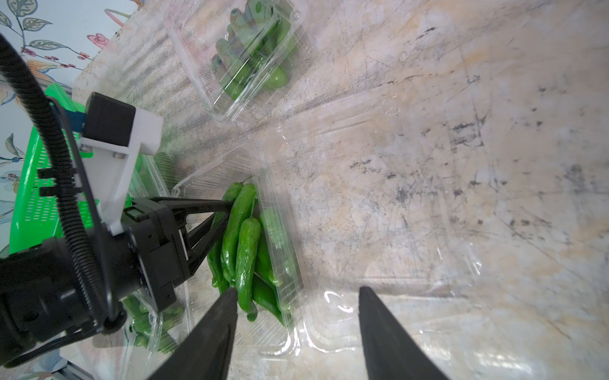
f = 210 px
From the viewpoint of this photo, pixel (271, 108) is 26 cm away.
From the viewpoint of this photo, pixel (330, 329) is 20 cm away.
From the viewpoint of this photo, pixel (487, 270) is 15 cm away.
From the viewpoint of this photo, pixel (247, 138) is 28 cm away.
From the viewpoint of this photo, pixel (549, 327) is 14 cm away.
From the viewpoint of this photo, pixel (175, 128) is 36 cm away.
